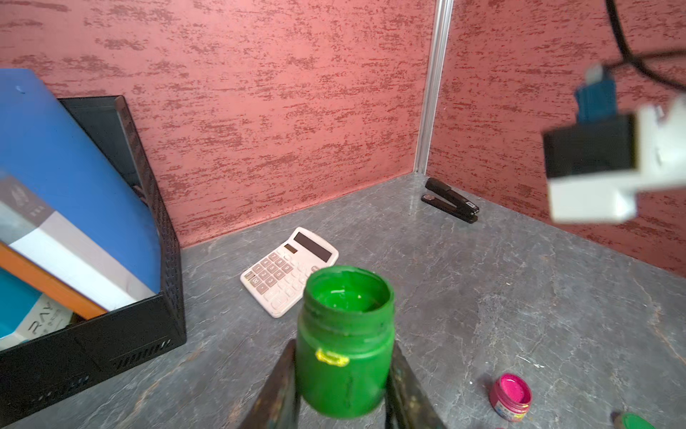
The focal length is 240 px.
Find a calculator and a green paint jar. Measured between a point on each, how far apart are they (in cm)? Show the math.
Calculator: at (289, 271), depth ≈ 41.8 cm
Green paint jar: at (345, 334), depth ≈ 6.4 cm
Offset across the image ≈ 11.1 cm
Depth offset = 41.8 − 6.4 = 35.4 cm
Distance = √(offset across the image² + depth offset²) = √(11.1² + 35.4²) = 37.1 cm
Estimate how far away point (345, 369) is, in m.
0.07
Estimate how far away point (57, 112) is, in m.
0.34
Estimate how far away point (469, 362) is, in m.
0.31
